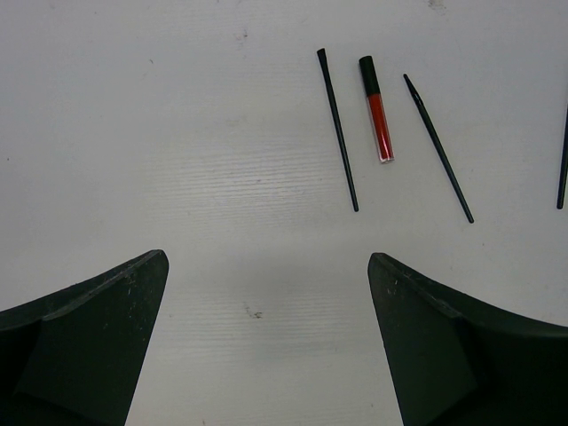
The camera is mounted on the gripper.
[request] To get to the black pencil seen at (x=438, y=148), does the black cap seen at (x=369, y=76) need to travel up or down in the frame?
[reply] down
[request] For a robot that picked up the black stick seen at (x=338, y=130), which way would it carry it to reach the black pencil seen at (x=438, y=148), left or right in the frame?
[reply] right
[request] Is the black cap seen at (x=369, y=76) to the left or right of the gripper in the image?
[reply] right
